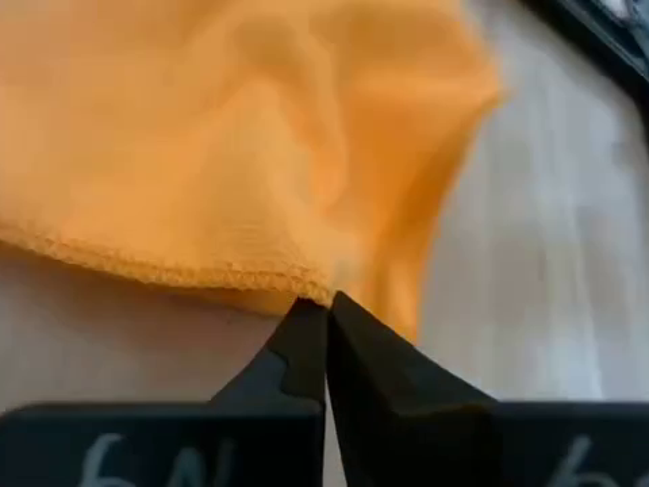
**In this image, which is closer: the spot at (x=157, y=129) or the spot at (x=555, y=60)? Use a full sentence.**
Looking at the spot at (x=157, y=129) and the spot at (x=555, y=60), the camera sits closer to the spot at (x=157, y=129).

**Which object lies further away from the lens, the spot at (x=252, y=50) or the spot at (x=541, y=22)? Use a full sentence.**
Looking at the spot at (x=252, y=50) and the spot at (x=541, y=22), the one further back is the spot at (x=541, y=22).

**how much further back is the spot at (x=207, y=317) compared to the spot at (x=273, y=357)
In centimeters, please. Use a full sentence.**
In this image, the spot at (x=207, y=317) is behind the spot at (x=273, y=357) by roughly 6.8 cm.

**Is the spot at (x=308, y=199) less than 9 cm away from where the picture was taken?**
no

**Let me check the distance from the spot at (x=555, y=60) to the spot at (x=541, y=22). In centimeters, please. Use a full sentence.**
The estimated distance from the spot at (x=541, y=22) to the spot at (x=555, y=60) is 3.9 cm.

